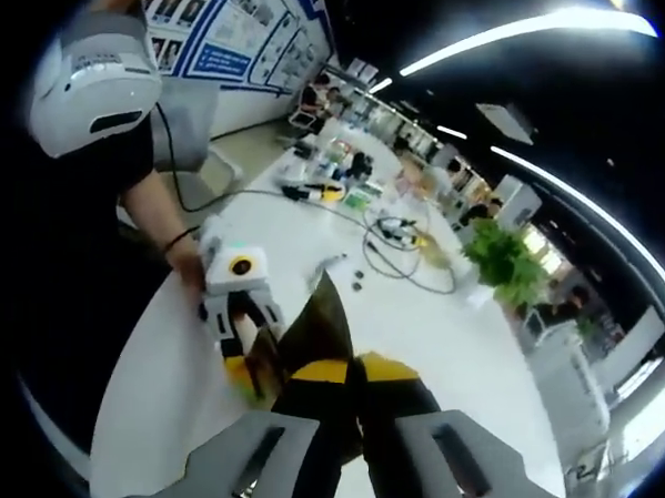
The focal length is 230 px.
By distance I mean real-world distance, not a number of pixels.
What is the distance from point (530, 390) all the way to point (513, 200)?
474.2 centimetres

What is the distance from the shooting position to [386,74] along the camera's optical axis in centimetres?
414.9

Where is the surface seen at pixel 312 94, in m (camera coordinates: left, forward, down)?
(0.337, 2.922, -2.261)

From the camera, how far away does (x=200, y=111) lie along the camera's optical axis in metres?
0.904

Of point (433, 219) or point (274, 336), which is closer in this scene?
point (274, 336)

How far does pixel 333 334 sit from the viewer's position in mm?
115

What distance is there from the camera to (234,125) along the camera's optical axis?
2.952 meters

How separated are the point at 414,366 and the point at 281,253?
0.365 meters

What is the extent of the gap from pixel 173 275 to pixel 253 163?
2640mm

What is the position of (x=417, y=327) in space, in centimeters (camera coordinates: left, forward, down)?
(-20.5, 52.3, 19.2)

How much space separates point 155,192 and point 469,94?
454.8cm

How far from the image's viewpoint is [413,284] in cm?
66.9

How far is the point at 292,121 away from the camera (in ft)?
10.341

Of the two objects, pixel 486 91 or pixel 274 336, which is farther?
pixel 486 91

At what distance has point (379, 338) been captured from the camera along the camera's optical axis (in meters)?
0.438

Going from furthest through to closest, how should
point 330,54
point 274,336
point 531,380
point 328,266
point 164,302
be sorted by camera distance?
point 330,54
point 531,380
point 328,266
point 164,302
point 274,336

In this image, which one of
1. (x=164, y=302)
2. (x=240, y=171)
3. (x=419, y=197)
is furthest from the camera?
(x=419, y=197)

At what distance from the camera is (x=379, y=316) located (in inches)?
19.29

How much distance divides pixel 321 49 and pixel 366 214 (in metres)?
5.065

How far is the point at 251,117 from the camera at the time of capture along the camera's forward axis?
10.690ft

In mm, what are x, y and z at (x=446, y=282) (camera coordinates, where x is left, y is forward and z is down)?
(-425, 801, 125)

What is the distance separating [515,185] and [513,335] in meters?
4.593

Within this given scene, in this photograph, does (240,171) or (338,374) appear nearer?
(338,374)
